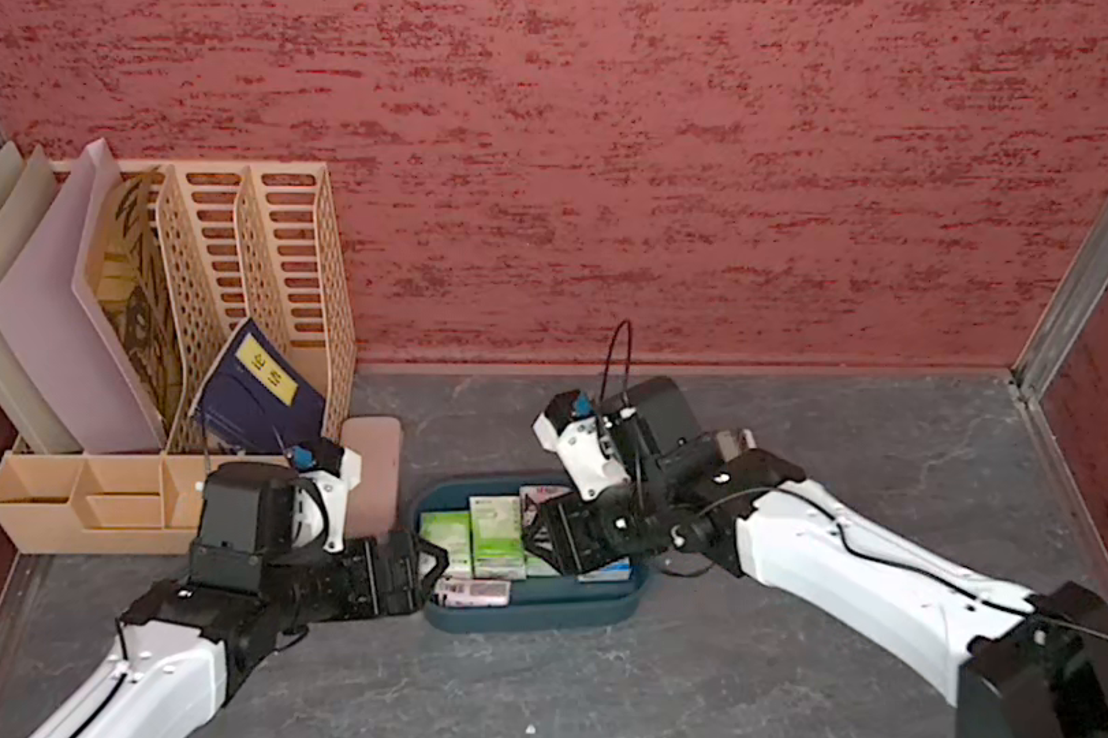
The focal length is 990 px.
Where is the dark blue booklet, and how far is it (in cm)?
(253, 394), 106.8 cm
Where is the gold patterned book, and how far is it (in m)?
(126, 284), 1.018 m
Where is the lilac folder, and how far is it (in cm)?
(38, 304), 92.0 cm
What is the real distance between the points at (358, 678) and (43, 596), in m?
0.36
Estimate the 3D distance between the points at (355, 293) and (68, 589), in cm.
46.1
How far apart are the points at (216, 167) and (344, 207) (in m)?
0.14
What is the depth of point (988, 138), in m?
1.03
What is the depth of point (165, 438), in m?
1.04
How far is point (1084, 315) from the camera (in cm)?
117.1
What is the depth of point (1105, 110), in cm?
99.7
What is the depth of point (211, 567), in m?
0.68
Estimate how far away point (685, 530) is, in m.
0.67
